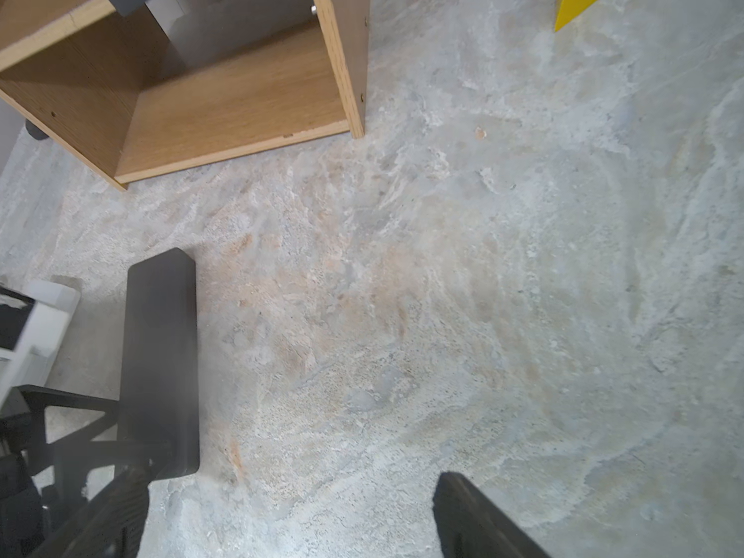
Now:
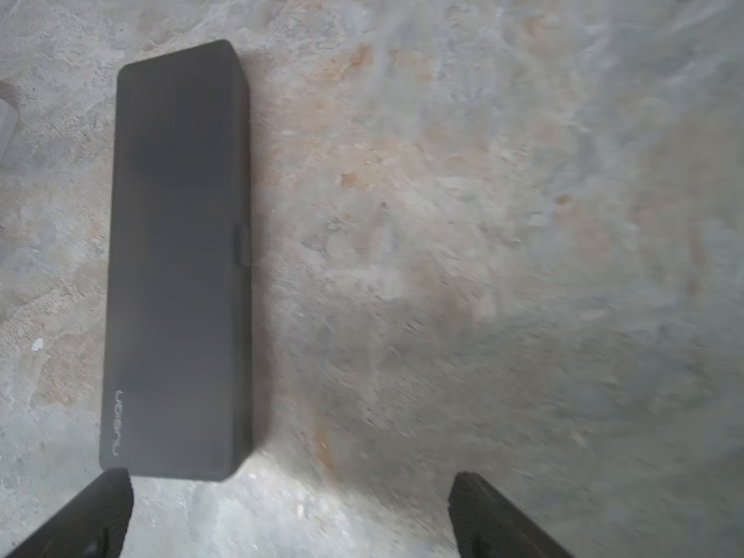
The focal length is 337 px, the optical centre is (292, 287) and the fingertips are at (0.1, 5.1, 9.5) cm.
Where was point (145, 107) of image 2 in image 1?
[141, 285]
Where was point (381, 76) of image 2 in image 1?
[256, 248]
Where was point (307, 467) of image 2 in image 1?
[228, 469]
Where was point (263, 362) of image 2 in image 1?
[204, 411]
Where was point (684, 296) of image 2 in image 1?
[398, 337]
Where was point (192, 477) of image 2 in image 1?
[170, 477]
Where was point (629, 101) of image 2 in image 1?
[365, 244]
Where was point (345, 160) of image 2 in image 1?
[241, 293]
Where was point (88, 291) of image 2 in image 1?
[113, 387]
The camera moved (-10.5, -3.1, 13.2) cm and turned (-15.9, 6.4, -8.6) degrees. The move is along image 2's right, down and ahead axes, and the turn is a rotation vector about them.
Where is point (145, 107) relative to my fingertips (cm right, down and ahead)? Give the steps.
Same point in image 1: (141, 285)
Lens distortion: small
With the camera's turn undone = (141, 285) rotated by (15.9, -6.4, 8.6) degrees = (93, 157)
Shift in x = 93 - 145 = -52 px
Pixels from centre = 93 - 292 = -199 px
Depth = (focal length * move right - pixels from centre * move ahead) / shift = (337 * (-10.5) - (-199) * 13.2) / (-52) = (-3538.5 - (-2626.8)) / (-52) = -911.7 / (-52) = 17.5 cm
Right of the camera: about -7.6 cm
Down from the camera: about -8.7 cm
Offset = (right, down, depth) - fingertips = (-7.6, -8.7, 17.5) - (0.1, 5.1, 9.5) = (-7.7, -13.8, 8.0) cm
Would the fingertips close on that exact spot? no
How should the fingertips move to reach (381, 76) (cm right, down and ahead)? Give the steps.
Same point in image 1: (256, 248)
Lens distortion: small
With the camera's turn undone = (256, 248) rotated by (15.9, -6.4, 8.6) degrees = (227, 137)
Shift in x = 227 - 381 = -154 px
Pixels from centre = 227 - 292 = -65 px
Depth = (focal length * move right - pixels from centre * move ahead) / shift = (337 * (-10.5) - (-65) * 13.2) / (-154) = (-3538.5 - (-858)) / (-154) = -2680.5 / (-154) = 17.4 cm
Right of the camera: about 4.6 cm
Down from the camera: about -10.2 cm
Offset = (right, down, depth) - fingertips = (4.6, -10.2, 17.4) - (0.1, 5.1, 9.5) = (4.5, -15.3, 7.9) cm
Would the fingertips close on that exact spot? no
